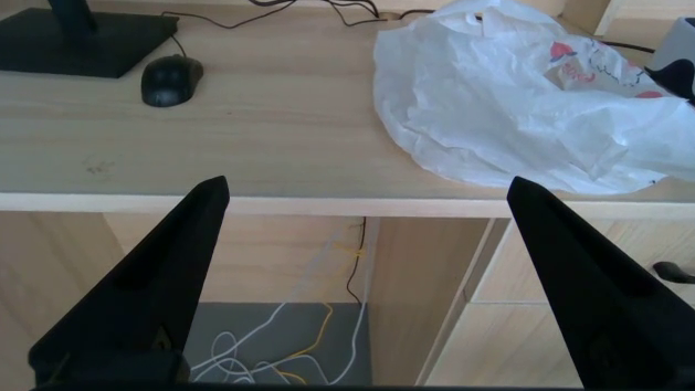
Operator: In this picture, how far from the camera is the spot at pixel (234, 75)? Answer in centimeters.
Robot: Around 42.0 cm.
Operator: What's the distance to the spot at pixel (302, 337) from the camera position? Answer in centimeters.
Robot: Its depth is about 110.8 cm.
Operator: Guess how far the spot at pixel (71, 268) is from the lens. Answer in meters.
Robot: Around 0.812 m.
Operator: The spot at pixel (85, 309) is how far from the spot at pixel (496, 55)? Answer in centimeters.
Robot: About 25.3 cm apart.
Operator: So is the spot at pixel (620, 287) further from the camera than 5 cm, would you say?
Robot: yes
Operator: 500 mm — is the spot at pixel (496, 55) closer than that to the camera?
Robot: yes
